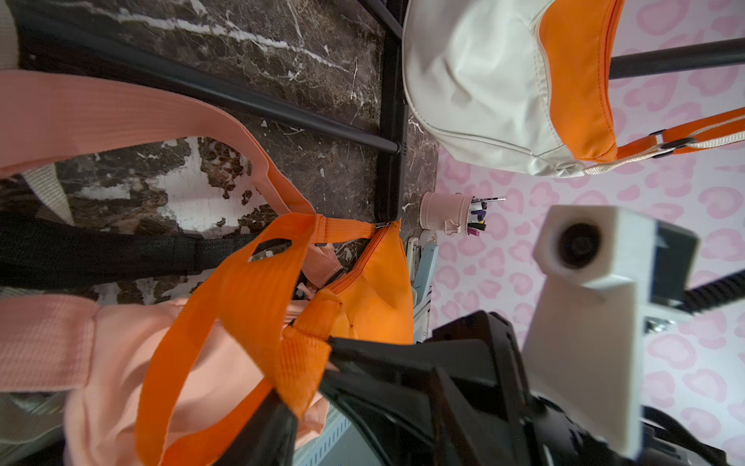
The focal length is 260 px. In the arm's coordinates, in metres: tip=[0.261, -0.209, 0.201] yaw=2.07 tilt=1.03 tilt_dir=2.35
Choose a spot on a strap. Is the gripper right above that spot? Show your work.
Strap: pixel (58, 259)
Spot straight below the gripper: (154, 276)
Gap right in the picture: about -0.042 m
Gap up in the picture: about 0.025 m
Picture right, in the arm's axes = (cos(yaw), sin(yaw)) = (cos(2.07), sin(2.07)) = (-0.479, 0.878)
Picture up, in the arm's axes = (-sin(yaw), cos(yaw)) = (-0.878, -0.479)
Move = gap right * picture right + gap up * picture up = -0.042 * (-0.479, 0.878) + 0.025 * (-0.878, -0.479) = (-0.002, -0.049) m
New position = tip + move = (0.261, -0.209) + (-0.002, -0.049) = (0.259, -0.258) m
Length of the move = sqrt((-0.002)^2 + (-0.049)^2) = 0.049 m
Lined up (within 0.02 m)? 0.049 >= 0.02, so no
